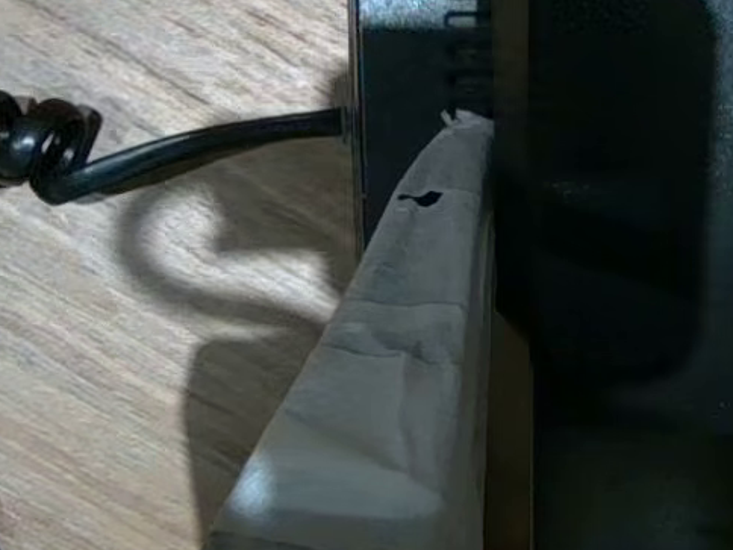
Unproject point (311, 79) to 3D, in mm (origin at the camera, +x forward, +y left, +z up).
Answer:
(184, 10, 36)

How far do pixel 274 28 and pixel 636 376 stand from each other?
0.097 meters

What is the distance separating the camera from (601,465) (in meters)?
0.134

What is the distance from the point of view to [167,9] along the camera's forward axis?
0.612ft

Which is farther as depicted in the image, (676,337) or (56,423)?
(56,423)

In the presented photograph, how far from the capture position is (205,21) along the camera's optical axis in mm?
186

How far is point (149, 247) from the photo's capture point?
0.191 metres

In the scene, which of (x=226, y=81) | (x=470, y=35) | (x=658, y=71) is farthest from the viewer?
(x=226, y=81)

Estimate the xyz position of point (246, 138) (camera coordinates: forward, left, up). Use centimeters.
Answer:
(18.1, 2.1, 2.5)

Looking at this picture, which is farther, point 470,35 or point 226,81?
point 226,81

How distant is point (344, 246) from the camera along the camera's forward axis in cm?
18.9

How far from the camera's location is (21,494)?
0.639 feet

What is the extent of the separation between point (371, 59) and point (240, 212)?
46mm

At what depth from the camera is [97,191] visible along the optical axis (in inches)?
7.24

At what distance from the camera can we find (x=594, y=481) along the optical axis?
0.440ft

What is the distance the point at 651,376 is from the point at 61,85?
0.388 ft

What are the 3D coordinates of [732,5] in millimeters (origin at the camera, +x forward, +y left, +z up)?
(115, -45, 33)

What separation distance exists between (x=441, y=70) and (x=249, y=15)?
4.7cm

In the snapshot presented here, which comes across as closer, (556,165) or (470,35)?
(556,165)

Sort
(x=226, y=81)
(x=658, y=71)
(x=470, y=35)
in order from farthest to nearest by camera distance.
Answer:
1. (x=226, y=81)
2. (x=470, y=35)
3. (x=658, y=71)

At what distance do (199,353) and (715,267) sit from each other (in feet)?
0.340

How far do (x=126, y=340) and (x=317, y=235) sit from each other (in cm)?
3.9

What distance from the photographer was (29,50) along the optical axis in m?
0.187
